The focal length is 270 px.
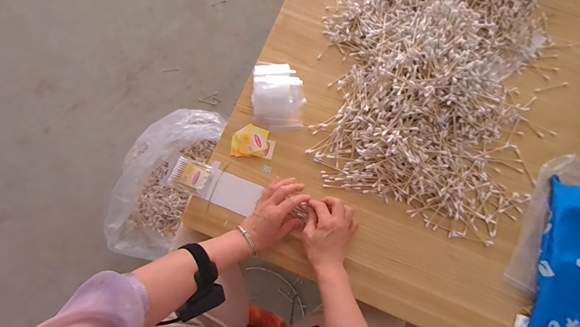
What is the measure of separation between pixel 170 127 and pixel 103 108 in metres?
0.523

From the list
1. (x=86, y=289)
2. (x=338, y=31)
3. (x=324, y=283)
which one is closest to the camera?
(x=86, y=289)

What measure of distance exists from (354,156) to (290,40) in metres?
0.285

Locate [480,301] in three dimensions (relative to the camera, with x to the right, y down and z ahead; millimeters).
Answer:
(303, 220, 439)

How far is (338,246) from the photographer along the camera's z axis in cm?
43.1

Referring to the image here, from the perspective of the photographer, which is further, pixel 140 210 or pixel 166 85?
pixel 166 85

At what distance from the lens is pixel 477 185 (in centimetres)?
48.7

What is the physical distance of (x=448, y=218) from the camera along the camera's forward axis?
1.558 feet

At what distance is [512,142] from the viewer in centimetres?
51.3

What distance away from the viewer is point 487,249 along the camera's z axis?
462mm

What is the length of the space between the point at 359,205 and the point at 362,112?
17.1 centimetres

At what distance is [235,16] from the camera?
117.2cm

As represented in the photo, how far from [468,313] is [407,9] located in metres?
0.552

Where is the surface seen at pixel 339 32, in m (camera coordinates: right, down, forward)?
(0.103, -0.270, 0.566)

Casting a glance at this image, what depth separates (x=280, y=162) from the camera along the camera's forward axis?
1.725ft

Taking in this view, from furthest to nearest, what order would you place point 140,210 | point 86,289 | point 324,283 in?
point 140,210
point 324,283
point 86,289

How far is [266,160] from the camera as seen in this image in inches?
20.74

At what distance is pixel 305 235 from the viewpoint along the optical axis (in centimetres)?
44.3

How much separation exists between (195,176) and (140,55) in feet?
3.195

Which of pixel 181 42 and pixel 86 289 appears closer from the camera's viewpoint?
pixel 86 289

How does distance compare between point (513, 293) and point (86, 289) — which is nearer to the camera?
point (86, 289)

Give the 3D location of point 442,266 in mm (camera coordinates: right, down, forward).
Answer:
(253, 171, 456)

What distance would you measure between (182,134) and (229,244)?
544 millimetres
